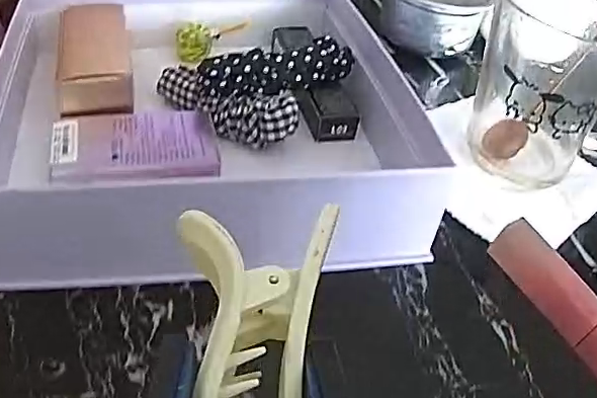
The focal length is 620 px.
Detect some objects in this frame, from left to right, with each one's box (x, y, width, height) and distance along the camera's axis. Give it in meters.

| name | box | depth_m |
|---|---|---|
| purple small box | [50, 110, 172, 72] | 0.332 |
| black checkered scrunchie | [157, 36, 197, 113] | 0.353 |

